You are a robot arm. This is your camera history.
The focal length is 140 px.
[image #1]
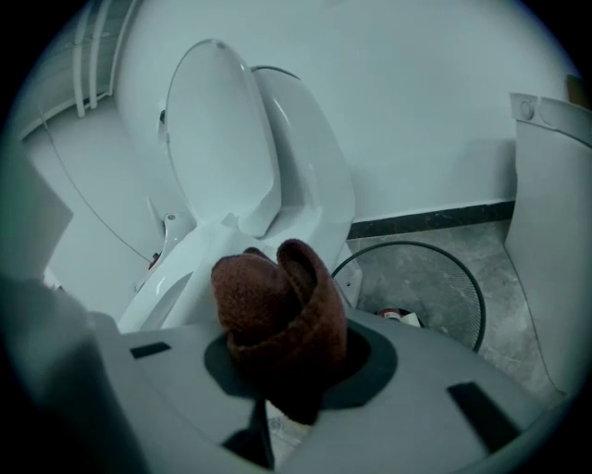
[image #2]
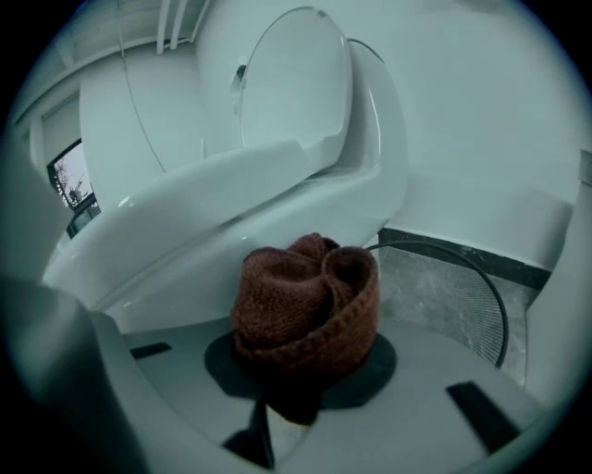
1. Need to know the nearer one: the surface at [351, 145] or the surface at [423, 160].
surface at [351, 145]
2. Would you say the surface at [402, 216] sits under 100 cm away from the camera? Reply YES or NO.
YES
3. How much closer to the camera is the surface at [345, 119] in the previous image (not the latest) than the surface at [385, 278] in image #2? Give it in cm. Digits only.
9.2
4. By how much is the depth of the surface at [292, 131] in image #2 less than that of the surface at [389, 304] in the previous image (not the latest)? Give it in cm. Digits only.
18.0
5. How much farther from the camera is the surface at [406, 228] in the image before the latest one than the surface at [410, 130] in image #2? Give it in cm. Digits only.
21.2
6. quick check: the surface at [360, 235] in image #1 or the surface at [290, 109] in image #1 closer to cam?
surface at [290, 109] in image #1
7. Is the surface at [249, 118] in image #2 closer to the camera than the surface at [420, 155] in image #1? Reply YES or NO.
YES
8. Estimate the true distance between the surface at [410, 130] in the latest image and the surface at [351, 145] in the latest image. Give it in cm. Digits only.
40.6
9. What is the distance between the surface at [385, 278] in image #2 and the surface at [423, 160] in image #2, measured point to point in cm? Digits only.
44.0
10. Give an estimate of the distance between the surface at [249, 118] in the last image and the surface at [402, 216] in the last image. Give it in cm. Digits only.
63.5
